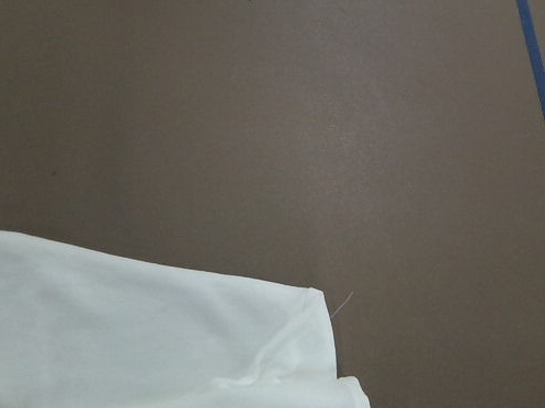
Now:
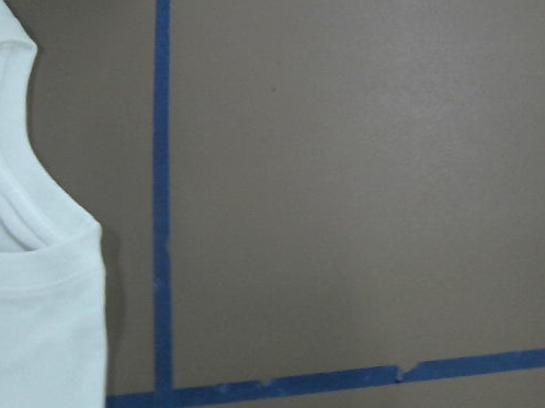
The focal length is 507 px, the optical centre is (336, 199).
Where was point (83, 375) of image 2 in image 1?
out of view
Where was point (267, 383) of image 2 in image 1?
out of view
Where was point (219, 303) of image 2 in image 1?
out of view
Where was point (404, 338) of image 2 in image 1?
out of view
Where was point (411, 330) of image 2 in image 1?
out of view
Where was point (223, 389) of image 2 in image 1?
out of view
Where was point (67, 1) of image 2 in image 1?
out of view
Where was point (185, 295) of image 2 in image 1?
out of view
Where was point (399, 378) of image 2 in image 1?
out of view
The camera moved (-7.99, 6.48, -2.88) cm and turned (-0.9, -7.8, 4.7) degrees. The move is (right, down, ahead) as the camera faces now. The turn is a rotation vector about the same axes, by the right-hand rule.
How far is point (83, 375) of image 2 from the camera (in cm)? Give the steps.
In image 1: out of view, so can't triangulate
Estimated depth ≈ 26.7 cm
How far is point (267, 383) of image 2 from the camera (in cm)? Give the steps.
In image 1: out of view, so can't triangulate
Estimated depth ≈ 26.9 cm
